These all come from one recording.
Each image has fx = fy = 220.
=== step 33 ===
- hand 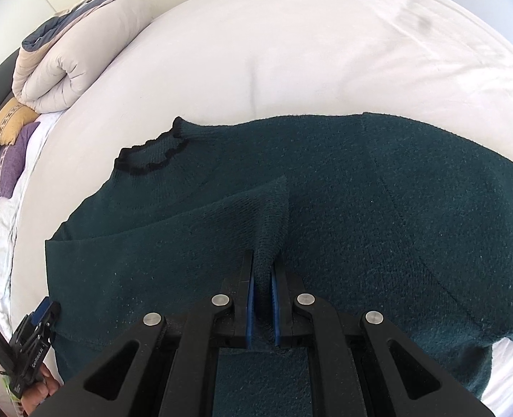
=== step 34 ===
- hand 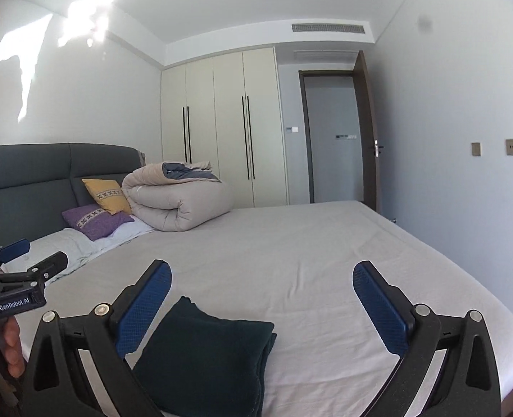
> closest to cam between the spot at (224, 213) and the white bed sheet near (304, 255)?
The white bed sheet near (304, 255).
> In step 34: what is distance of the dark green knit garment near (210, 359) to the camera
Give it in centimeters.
31.6 cm, roughly.
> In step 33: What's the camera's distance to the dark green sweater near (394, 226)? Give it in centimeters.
About 12.0 cm from the camera.
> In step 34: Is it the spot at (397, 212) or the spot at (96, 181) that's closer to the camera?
The spot at (96, 181) is nearer the lens.
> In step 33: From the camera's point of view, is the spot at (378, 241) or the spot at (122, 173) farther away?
My answer is the spot at (122, 173).
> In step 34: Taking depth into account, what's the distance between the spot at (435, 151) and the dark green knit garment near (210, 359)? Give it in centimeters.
I get 180.1 cm.
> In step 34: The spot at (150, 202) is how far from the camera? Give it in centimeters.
Around 139.8 cm.
